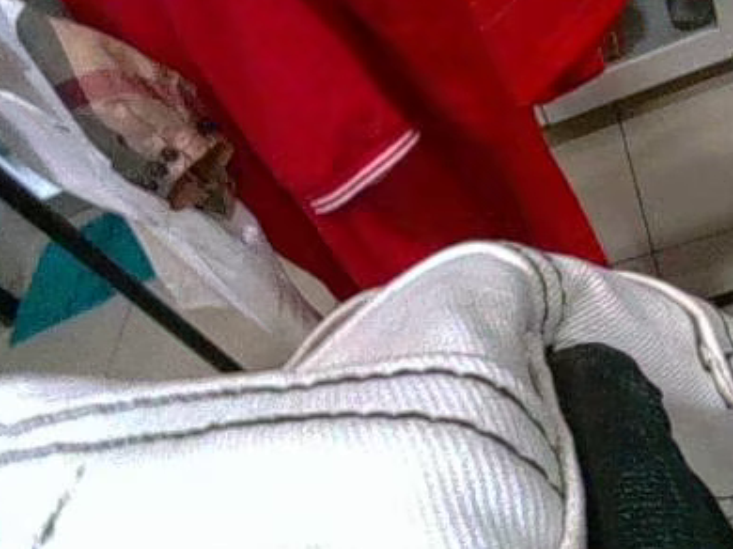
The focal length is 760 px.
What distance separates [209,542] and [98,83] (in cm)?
46.2

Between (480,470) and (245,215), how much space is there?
561 millimetres

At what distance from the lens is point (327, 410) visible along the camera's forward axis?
0.218 feet

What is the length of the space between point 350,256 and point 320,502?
1.812 ft

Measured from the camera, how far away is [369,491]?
0.06 metres

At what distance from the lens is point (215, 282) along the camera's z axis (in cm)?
69.0

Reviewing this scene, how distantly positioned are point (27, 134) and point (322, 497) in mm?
714

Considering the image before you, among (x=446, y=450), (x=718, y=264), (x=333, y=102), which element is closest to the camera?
(x=446, y=450)

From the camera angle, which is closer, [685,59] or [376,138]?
[376,138]

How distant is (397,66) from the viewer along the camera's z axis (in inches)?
19.46

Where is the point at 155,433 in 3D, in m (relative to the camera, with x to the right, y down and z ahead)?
(-0.019, 0.015, 0.073)

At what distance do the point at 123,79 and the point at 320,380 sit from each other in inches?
18.11

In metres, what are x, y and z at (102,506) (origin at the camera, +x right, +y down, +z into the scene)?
(-0.024, 0.021, 0.072)

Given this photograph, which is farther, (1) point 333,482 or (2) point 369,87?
(2) point 369,87

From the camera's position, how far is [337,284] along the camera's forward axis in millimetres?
691

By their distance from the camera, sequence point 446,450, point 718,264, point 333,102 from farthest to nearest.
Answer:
point 718,264, point 333,102, point 446,450

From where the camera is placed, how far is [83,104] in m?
0.48

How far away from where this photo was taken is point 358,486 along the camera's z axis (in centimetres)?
6.1

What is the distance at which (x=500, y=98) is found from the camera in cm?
48.6

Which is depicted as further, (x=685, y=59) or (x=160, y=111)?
(x=685, y=59)

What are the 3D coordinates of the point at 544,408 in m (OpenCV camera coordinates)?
(0.017, 0.013, 0.069)

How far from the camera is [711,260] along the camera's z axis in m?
0.98

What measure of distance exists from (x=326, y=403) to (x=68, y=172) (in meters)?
0.71
